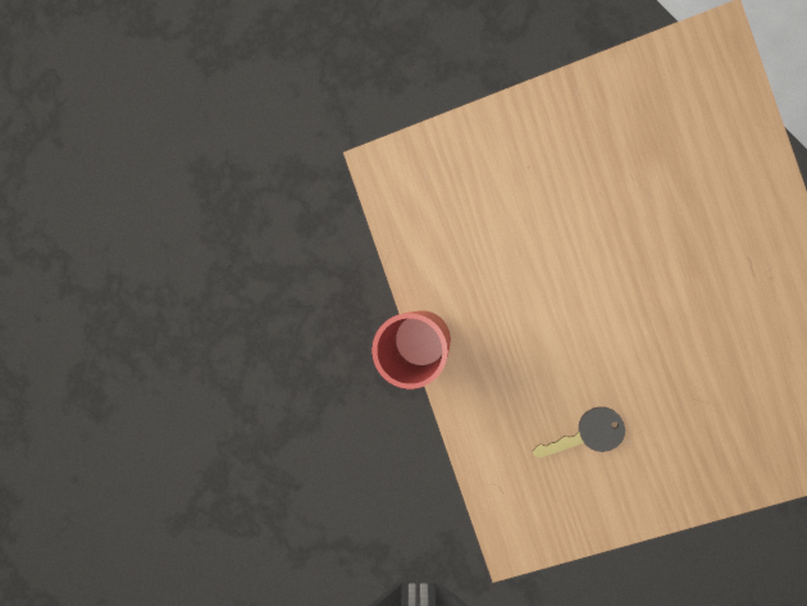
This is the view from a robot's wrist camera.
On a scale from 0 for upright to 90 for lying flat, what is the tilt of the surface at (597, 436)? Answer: 90 deg
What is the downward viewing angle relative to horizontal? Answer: 82 deg
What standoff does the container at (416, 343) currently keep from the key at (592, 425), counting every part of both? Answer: 2.9 inches
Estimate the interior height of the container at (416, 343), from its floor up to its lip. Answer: 2.2 inches
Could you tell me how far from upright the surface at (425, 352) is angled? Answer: 90 deg
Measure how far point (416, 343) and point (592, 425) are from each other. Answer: 4.4 inches
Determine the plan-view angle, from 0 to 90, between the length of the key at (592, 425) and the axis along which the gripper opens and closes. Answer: 30 deg
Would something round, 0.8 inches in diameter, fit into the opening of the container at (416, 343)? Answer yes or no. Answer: Yes
